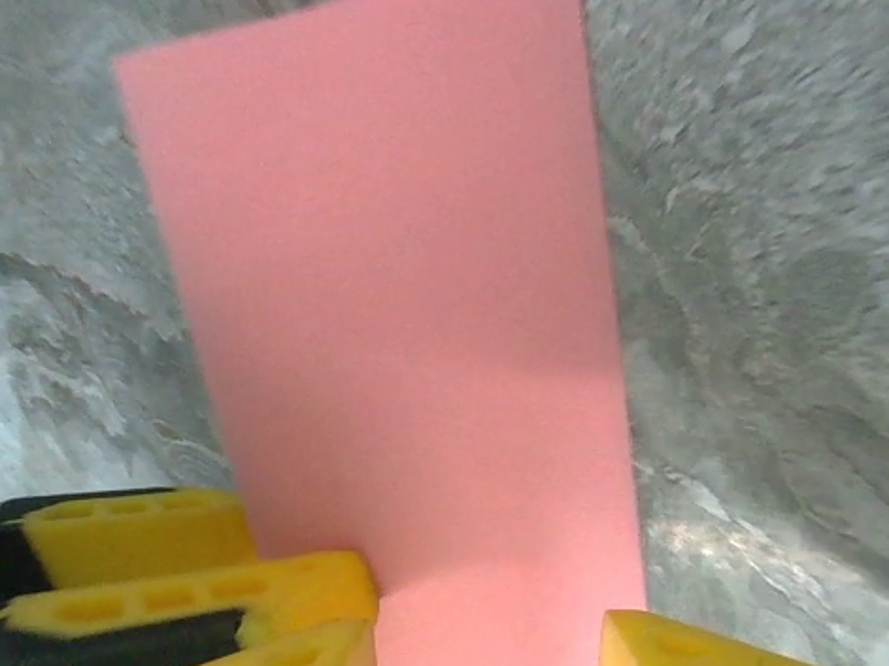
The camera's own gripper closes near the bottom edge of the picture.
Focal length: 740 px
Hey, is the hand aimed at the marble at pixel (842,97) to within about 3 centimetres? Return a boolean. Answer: false
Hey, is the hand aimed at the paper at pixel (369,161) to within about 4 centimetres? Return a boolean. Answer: false
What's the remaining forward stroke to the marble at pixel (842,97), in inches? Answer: Close to 0.7 inches.
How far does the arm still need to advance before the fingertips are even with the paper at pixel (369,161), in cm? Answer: 6.3 centimetres.
